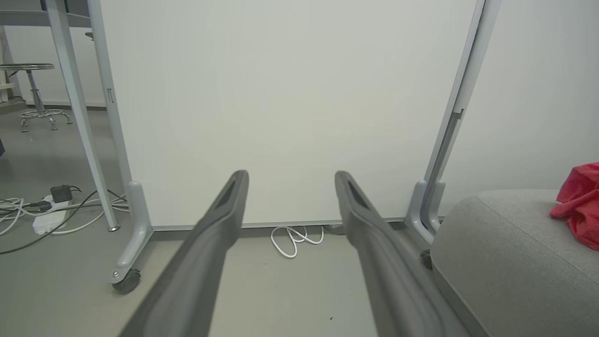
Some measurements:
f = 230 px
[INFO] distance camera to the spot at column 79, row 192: 39.6 inches
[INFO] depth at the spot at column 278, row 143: 27.1 inches
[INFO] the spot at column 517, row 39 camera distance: 25.9 inches
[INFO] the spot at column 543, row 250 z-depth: 15.1 inches
